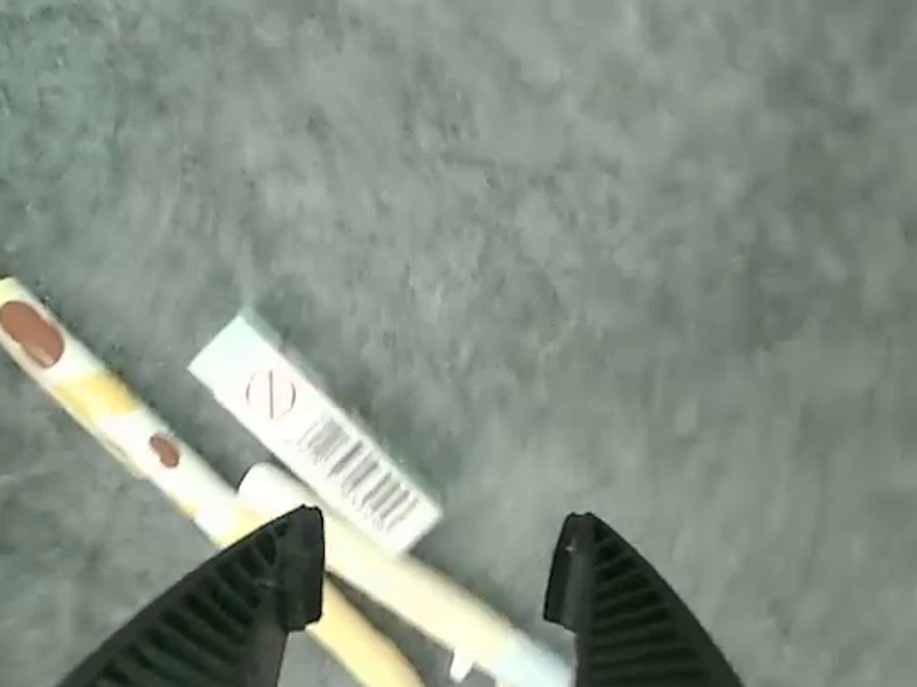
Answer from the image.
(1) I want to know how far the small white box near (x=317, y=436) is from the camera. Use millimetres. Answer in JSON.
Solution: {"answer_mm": 168}
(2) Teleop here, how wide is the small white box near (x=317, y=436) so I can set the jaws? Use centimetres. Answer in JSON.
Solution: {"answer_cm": 2}
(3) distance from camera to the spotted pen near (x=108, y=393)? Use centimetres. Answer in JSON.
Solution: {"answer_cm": 17}
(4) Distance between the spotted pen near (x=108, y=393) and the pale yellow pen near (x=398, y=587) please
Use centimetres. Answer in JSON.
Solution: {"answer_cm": 8}
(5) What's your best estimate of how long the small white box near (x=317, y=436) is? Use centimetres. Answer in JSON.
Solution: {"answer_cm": 6}
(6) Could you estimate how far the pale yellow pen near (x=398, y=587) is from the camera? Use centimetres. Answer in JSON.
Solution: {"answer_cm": 18}
